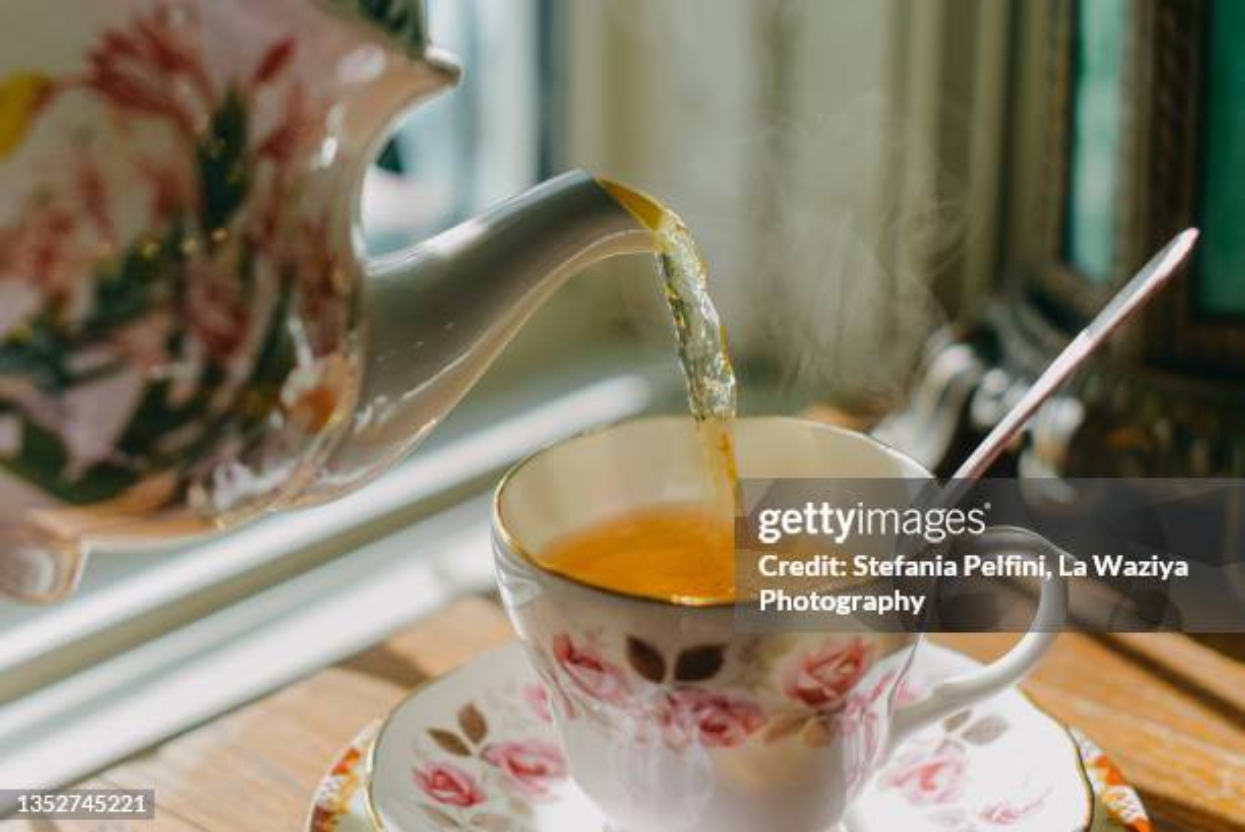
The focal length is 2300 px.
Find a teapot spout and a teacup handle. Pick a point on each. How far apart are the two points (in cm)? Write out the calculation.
Teapot spout: pixel (468, 310), depth ≈ 40.4 cm
Teacup handle: pixel (1001, 666), depth ≈ 46.5 cm
Gap in the image plane ≈ 12.5 cm
Depth gap = 46.5 - 40.4 = 6.1 cm
Distance = √(gap in the image plane² + depth gap²) = √(12.5² + 6.1²) = 13.9 cm
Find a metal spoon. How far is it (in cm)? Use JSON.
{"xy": [1079, 352], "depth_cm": 45.8}
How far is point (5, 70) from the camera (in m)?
0.343
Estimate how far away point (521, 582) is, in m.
0.441
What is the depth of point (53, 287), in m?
0.351
